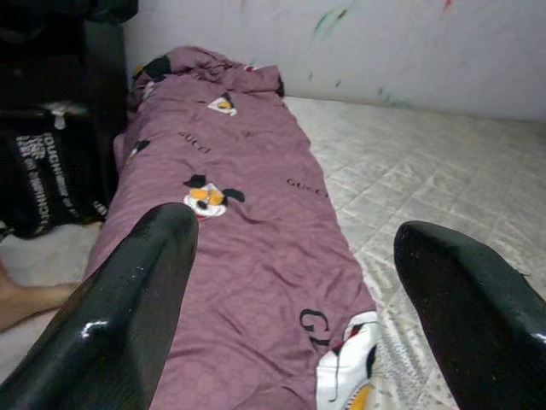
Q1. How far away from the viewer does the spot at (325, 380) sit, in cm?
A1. 37.7 cm.

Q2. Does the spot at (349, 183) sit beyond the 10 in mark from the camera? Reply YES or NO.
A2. YES.

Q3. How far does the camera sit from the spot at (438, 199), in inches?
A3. 33.9 in.

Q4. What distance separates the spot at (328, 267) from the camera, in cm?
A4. 56.8 cm.

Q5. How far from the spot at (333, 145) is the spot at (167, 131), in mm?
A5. 476 mm.

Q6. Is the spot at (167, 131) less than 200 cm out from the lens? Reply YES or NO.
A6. YES.

